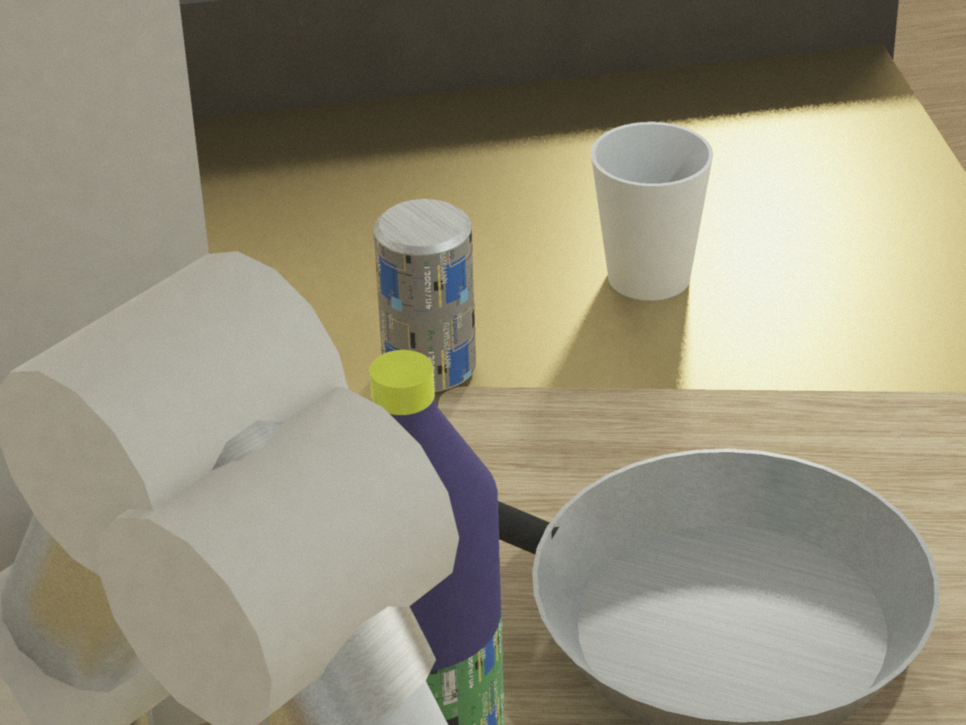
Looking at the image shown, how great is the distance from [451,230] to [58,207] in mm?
454

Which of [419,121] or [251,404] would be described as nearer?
[251,404]

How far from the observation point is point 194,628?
0.906 metres

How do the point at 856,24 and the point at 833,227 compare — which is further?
the point at 856,24

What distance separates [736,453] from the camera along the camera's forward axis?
1431 millimetres

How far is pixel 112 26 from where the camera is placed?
1044 millimetres

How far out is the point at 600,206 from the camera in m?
1.618

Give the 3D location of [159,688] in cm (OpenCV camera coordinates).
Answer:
(-16.3, 16.5, 114.1)

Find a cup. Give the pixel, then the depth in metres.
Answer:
[650, 213], 1.589 metres

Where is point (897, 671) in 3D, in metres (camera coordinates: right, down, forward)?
(0.234, 0.174, 1.270)

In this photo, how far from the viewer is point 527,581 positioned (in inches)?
55.32

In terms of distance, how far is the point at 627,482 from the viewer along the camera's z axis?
4.658 feet

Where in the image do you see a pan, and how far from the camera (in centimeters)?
[731, 588], 138.9 centimeters

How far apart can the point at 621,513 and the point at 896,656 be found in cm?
20.0

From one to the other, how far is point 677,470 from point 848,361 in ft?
0.697

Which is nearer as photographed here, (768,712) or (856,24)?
(768,712)

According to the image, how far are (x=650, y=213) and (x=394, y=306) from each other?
0.660 ft

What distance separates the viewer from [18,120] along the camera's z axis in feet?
3.467

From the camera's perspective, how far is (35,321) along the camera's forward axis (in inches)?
44.19
